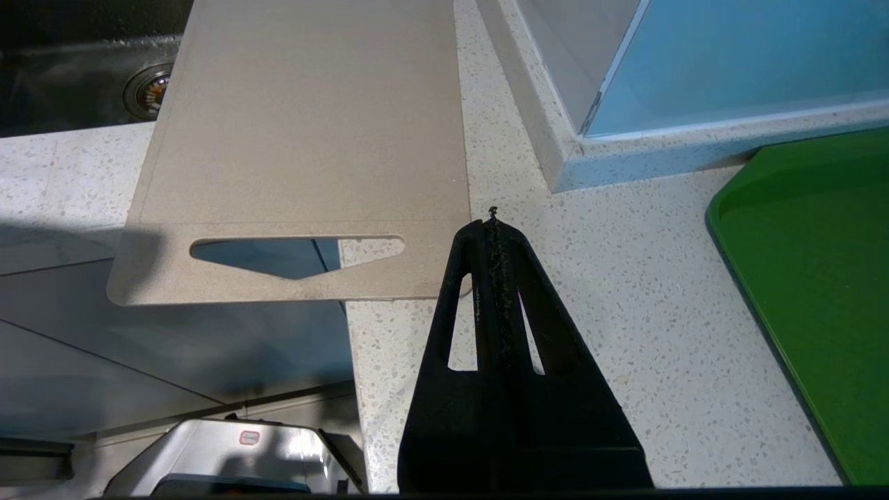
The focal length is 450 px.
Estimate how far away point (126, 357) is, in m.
0.595
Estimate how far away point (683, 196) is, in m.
0.353
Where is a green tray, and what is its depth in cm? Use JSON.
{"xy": [797, 214], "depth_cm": 35.3}
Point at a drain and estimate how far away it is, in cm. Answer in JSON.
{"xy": [146, 85], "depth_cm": 65.8}
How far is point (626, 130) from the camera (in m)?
0.320
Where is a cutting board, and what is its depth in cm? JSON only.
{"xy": [307, 146], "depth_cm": 35.9}
